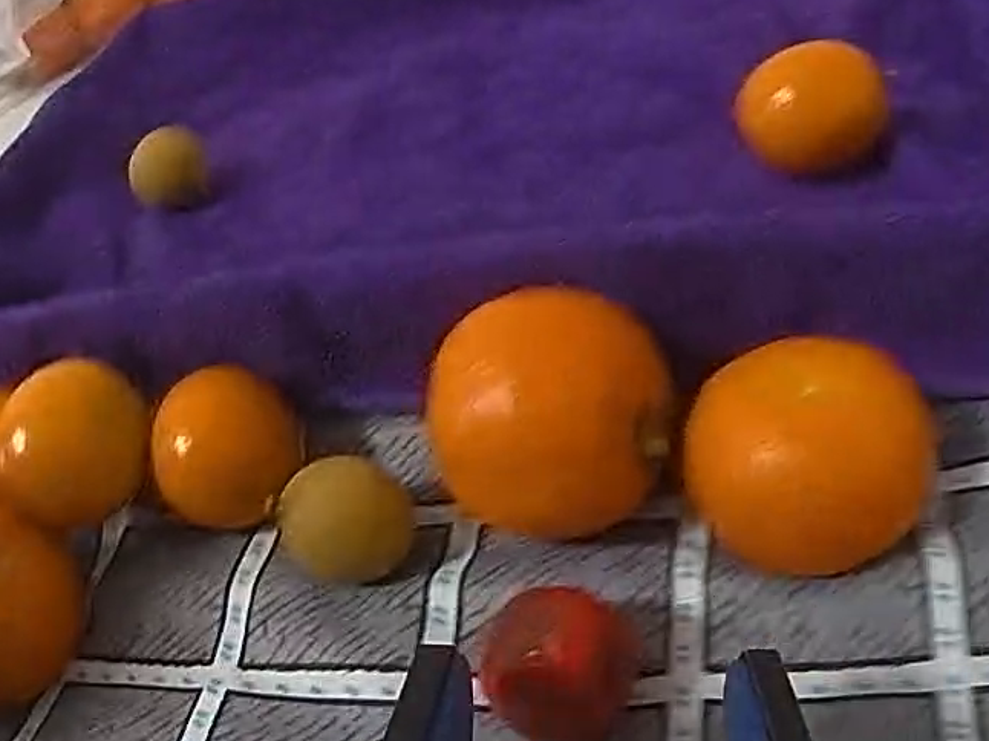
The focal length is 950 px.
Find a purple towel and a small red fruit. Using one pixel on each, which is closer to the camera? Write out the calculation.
Purple towel: pixel (580, 132), depth ≈ 25.1 cm
Small red fruit: pixel (561, 663), depth ≈ 13.1 cm
Compare the depths: 13.1 < 25.1
Closer to the camera: small red fruit
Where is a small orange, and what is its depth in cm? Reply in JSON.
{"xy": [810, 104], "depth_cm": 20.2}
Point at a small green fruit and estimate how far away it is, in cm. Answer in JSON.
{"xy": [167, 166], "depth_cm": 25.4}
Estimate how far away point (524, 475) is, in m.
0.150
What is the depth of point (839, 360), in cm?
14.7
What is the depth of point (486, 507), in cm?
15.5
